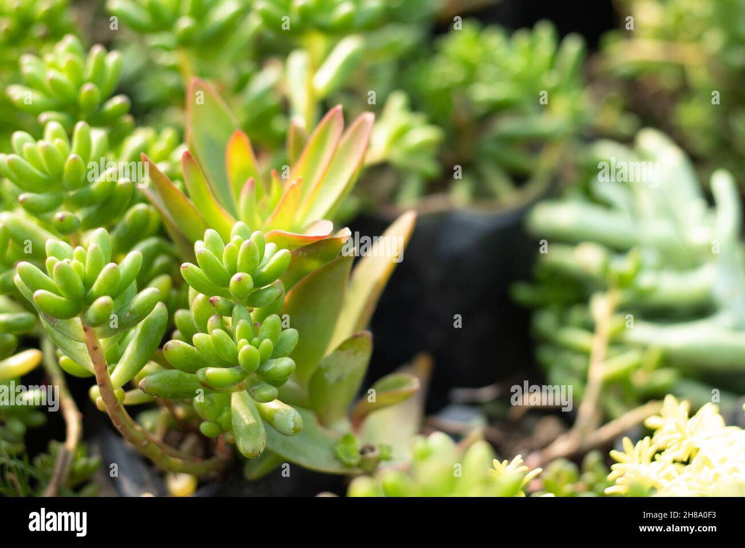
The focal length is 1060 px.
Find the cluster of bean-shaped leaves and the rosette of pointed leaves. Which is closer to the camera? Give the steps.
Cluster of bean-shaped leaves: pixel (233, 341), depth ~ 26.9 cm
Rosette of pointed leaves: pixel (307, 274), depth ~ 29.7 cm
Compare the depths: 26.9 < 29.7
Closer: cluster of bean-shaped leaves
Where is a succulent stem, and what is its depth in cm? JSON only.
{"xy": [69, 419], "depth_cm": 32.4}
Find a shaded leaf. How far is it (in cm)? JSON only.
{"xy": [371, 281], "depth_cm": 31.6}
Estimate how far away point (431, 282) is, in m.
0.43
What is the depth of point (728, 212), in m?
0.42
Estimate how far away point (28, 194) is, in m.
0.30
